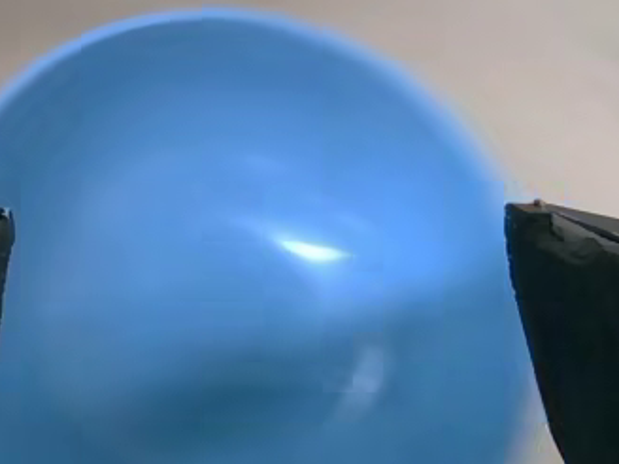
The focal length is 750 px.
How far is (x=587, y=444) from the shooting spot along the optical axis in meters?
0.088

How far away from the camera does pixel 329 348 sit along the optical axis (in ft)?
0.679

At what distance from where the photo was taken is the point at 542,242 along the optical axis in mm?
97

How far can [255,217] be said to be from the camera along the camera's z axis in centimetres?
21.4

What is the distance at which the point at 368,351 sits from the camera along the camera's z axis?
0.670 feet

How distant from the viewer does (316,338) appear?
0.680 feet

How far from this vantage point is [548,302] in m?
0.095

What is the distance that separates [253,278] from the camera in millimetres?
210

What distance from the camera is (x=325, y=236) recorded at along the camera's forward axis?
21.4 centimetres
